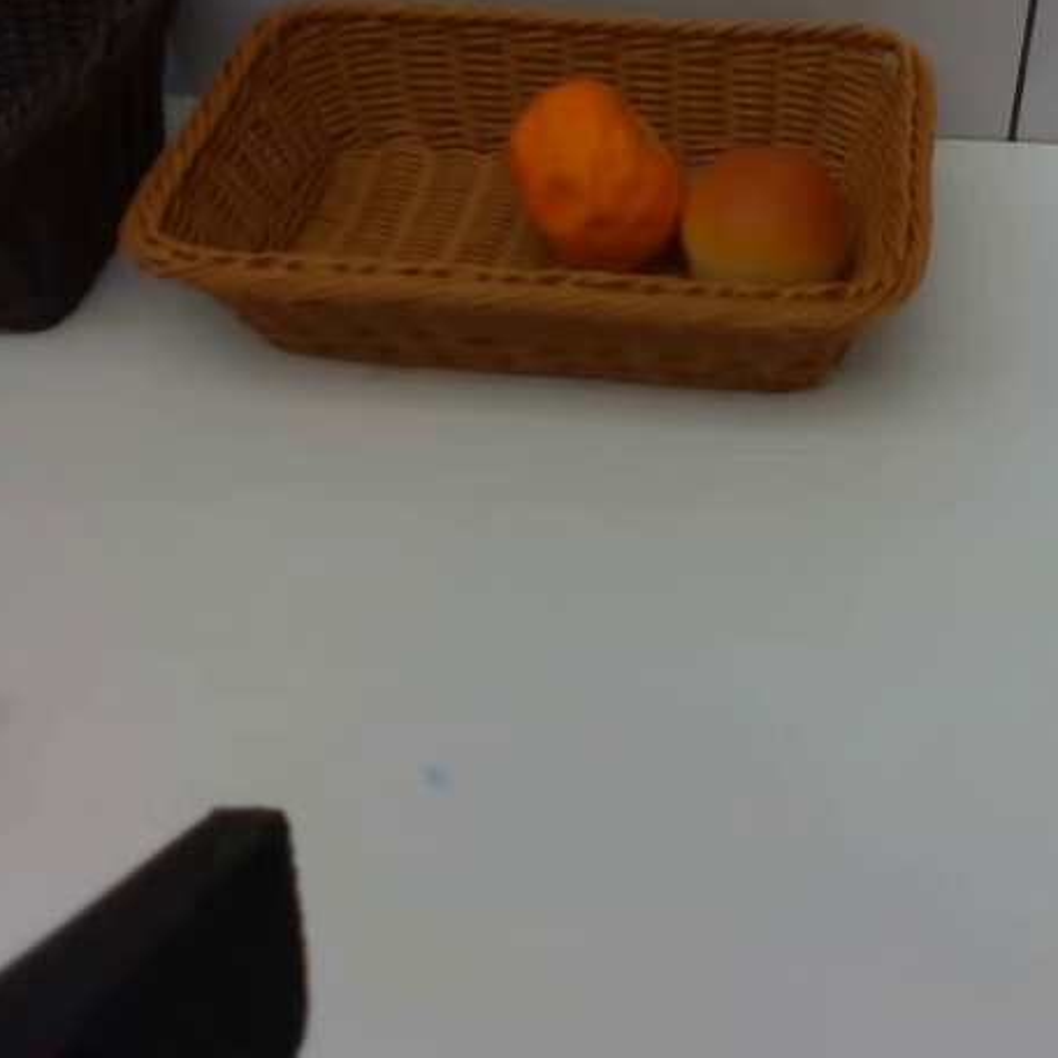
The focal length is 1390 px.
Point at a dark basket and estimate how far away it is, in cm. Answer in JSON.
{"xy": [73, 110], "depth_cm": 49.6}
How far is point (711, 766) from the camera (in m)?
0.393
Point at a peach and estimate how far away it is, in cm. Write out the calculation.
Pixel: (762, 212)
Opposite edges: (683, 215), (848, 215)
Span in the image = 848 - 683 = 165 px
Actual span ≈ 6.0 cm
Distance from the camera = focal length * actual span / span in the image = 1390 * 6.0 / 165 = 50.5 cm
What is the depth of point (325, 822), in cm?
38.4
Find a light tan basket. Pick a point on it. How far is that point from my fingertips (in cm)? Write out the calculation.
Where the fingertips would meet: pixel (782, 869), depth ≈ 12.0 cm
Light tan basket: pixel (363, 203), depth ≈ 57.6 cm
Forward = object depth - fingertip depth = 57.6 - 12.0 = 45.6 cm
Right of the fingertips ≈ -15.4 cm
Down from the fingertips ≈ -15.7 cm
Total distance = sqrt(forward^2 + right^2 + down^2) = sqrt(45.6^2 + (-15.4)^2 + (-15.7)^2) = 50.6 cm
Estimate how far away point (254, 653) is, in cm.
42.5
